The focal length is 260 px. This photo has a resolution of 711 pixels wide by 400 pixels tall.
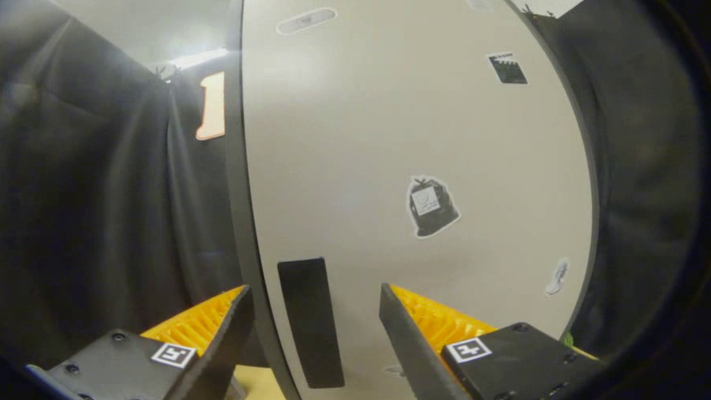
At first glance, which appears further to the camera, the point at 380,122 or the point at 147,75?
the point at 147,75

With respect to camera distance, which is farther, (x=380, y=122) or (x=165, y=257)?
(x=165, y=257)

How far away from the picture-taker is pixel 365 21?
192 mm

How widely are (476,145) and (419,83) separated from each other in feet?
0.242

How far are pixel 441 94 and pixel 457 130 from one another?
0.037 metres

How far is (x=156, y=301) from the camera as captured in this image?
1.975 feet

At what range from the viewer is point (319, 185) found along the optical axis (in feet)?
0.615

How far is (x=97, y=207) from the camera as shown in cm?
46.7

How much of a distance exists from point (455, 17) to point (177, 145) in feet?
3.278

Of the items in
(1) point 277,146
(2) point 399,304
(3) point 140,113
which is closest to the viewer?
(2) point 399,304

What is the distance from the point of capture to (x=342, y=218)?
0.187m

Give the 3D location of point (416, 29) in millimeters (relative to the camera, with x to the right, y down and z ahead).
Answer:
(65, -183, 194)

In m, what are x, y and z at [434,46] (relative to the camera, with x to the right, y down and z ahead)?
(0.078, -0.157, 0.193)

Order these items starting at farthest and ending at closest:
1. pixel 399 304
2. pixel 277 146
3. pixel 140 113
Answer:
pixel 140 113 > pixel 277 146 > pixel 399 304

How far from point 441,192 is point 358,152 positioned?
71 millimetres

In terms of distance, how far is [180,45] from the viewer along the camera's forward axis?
0.884 meters

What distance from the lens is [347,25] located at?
0.192 meters

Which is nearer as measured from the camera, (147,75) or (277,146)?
(277,146)

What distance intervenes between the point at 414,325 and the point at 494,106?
0.666ft

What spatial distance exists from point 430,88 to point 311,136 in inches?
4.30

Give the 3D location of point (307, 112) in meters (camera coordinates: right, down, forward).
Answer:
(-0.036, -0.077, 0.188)

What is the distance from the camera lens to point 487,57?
194 millimetres

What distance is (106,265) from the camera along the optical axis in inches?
18.06
